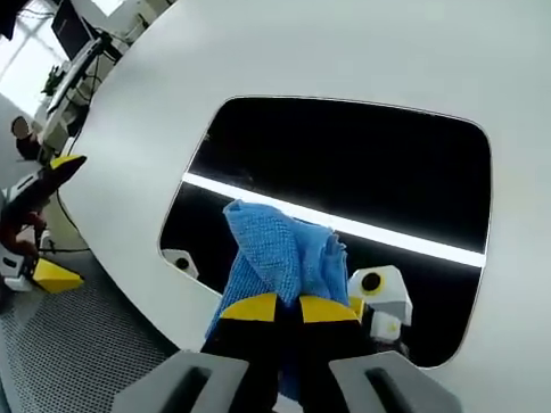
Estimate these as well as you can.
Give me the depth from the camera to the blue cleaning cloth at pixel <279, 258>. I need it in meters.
0.11
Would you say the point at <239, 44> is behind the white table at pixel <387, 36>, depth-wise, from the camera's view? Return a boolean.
True
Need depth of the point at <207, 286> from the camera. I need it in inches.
6
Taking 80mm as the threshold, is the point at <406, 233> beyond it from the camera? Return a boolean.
True
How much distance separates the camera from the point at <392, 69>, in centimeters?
16
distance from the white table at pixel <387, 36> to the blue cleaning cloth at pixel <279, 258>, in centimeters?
23
